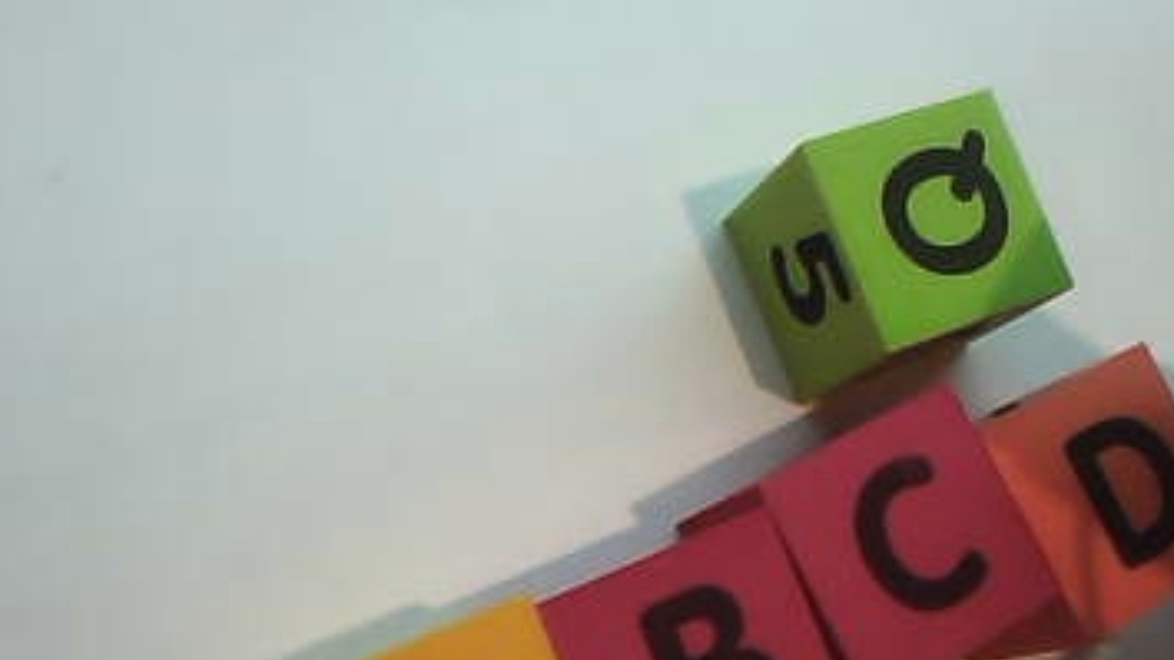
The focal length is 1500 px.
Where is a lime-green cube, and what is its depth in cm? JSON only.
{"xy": [893, 233], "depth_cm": 32.4}
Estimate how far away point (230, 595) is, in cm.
30.4
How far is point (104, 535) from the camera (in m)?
0.298
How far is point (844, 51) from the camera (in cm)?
39.3
